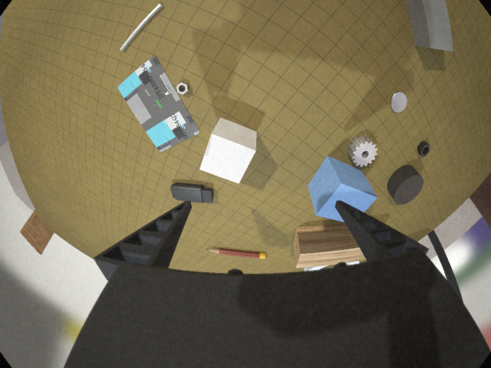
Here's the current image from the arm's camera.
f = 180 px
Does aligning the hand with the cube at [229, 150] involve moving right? No.
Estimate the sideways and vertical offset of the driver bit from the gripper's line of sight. Jog 102 mm to the left and 146 mm up.
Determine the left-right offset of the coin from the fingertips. My estimate is 132 mm to the right.
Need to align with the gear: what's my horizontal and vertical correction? 93 mm to the right and 36 mm up, then it's aligned.
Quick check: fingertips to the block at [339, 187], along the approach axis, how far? The block at [339, 187] is 20 mm ahead.
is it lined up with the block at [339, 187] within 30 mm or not No.
